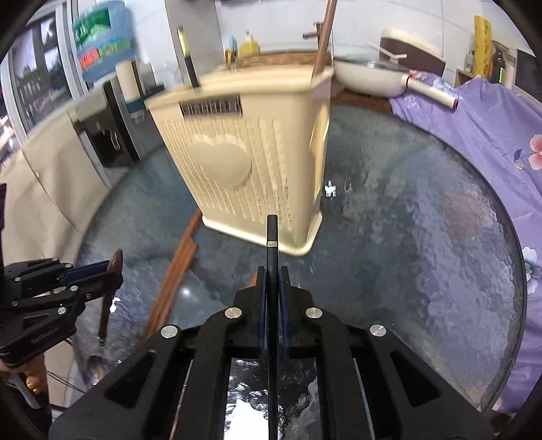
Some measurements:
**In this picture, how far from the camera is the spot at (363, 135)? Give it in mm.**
roughly 370 mm

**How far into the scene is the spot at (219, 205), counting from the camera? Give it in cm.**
roughly 20.8 cm

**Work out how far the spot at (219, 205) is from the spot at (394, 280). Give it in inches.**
roughly 7.5 in

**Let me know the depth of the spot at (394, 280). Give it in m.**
roughly 0.171 m

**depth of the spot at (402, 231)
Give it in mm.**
roughly 208 mm

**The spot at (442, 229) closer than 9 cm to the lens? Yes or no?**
no

